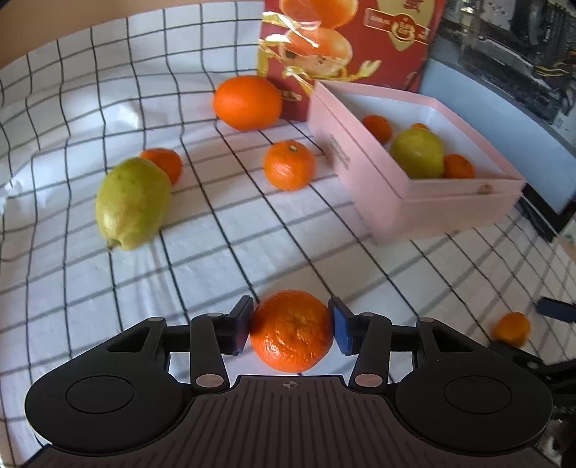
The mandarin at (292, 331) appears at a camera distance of four inches.
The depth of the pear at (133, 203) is six inches.
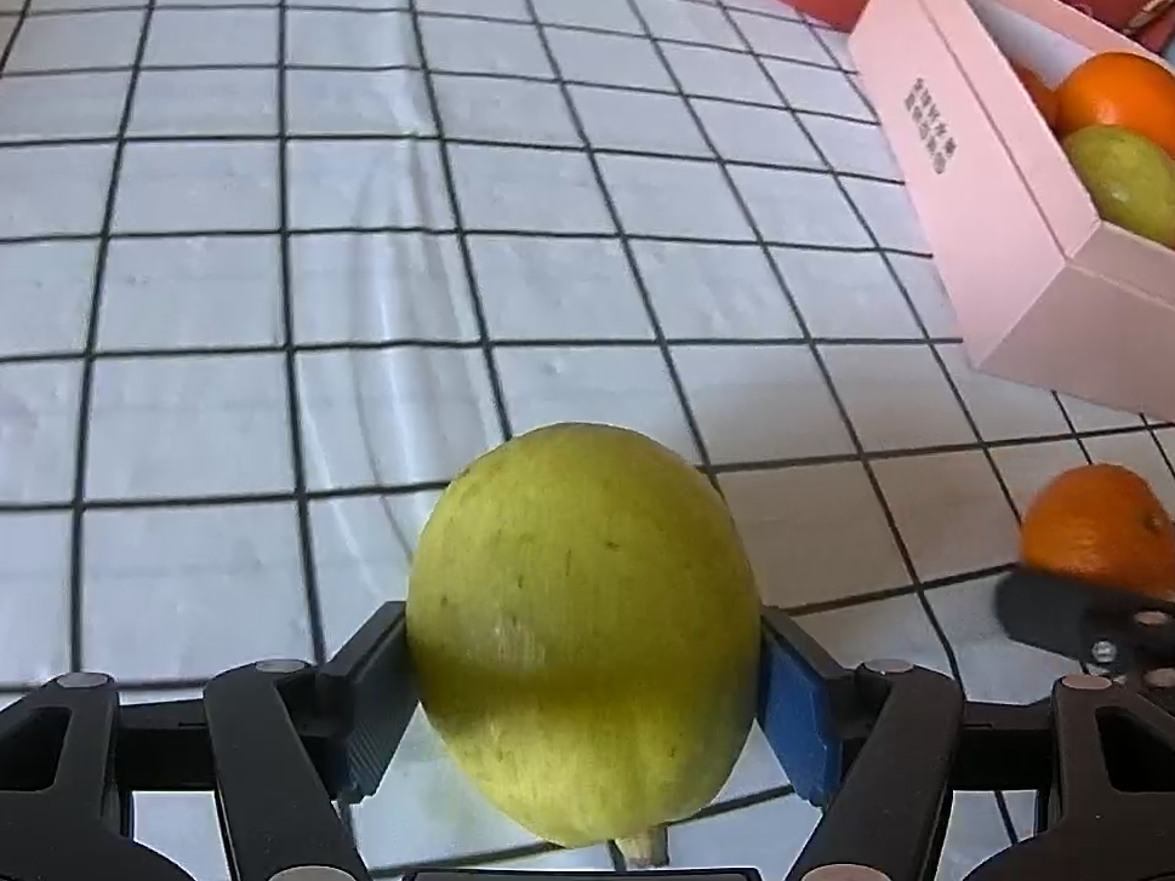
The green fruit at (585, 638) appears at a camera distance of five inches.
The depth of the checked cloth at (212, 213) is nine inches.
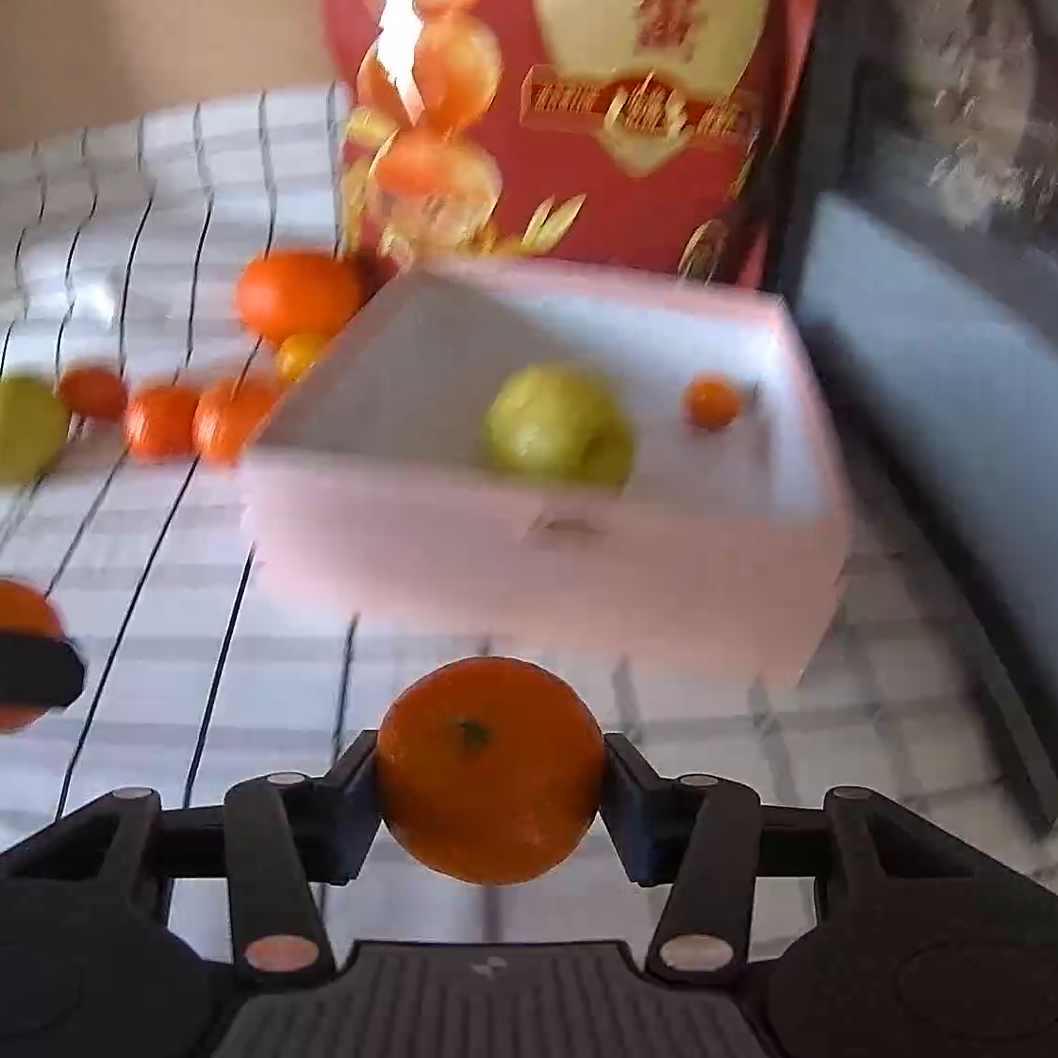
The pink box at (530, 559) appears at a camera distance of nine inches.
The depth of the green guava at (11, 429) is eleven inches.
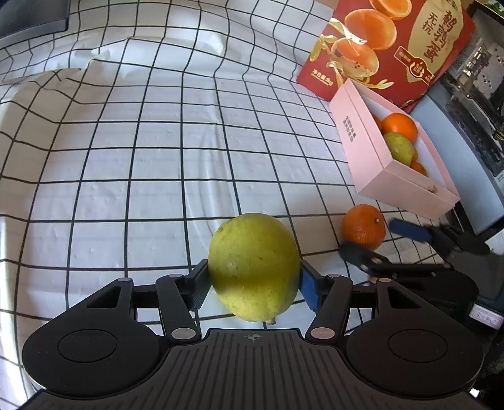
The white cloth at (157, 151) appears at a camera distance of eight inches.
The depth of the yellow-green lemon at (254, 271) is five inches.
